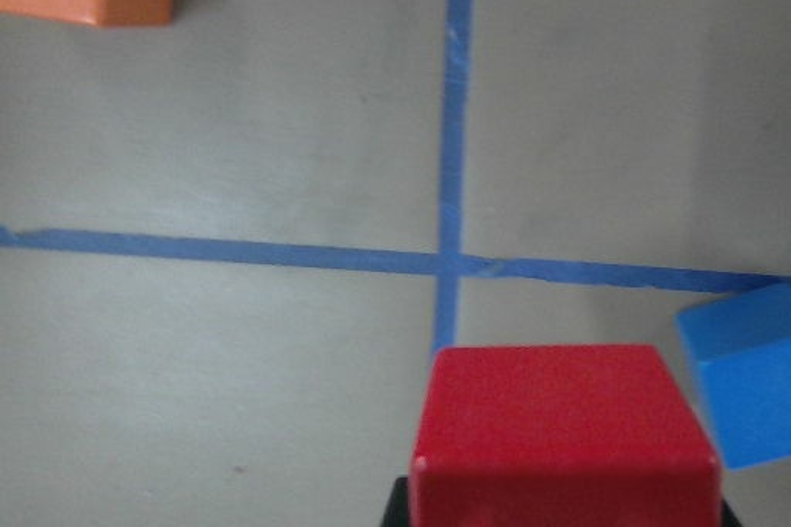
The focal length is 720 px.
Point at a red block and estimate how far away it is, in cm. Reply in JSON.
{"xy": [564, 482], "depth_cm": 11.1}
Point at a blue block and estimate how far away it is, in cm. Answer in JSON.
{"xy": [763, 356], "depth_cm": 25.9}
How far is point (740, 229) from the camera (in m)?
0.297
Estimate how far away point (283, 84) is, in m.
0.285
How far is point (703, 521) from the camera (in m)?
0.114
